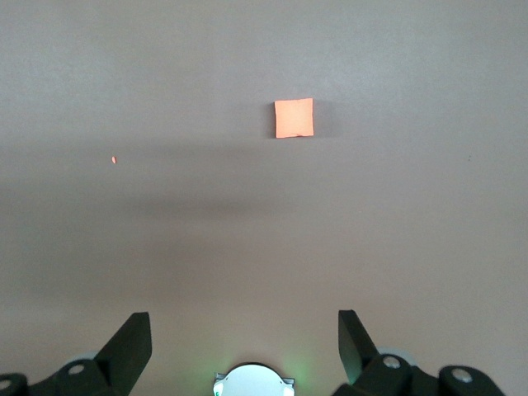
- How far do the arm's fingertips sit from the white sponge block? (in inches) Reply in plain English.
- I don't see any white sponge block in this image.
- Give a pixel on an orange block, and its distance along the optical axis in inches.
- (294, 118), 20.8 inches
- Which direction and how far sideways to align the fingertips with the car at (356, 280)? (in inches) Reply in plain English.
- I can't tell, because I don't see any car.
